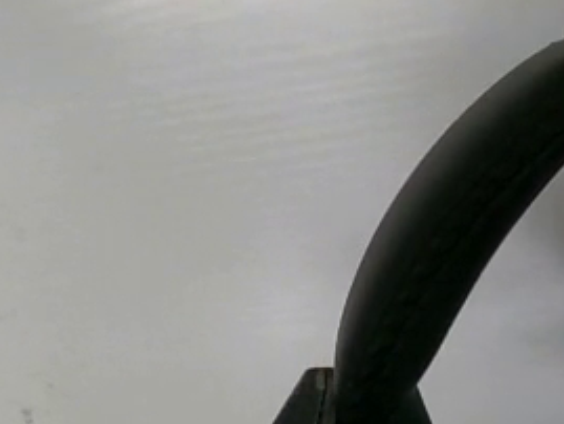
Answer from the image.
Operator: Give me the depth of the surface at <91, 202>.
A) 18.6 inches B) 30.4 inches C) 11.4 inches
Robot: C
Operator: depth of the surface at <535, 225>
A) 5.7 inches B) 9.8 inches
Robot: B
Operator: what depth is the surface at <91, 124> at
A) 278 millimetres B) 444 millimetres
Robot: A
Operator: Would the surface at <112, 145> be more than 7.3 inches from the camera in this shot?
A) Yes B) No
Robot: A
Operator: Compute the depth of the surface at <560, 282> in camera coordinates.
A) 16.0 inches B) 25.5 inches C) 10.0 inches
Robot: C
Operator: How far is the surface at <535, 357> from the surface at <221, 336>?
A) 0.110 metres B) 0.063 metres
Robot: A
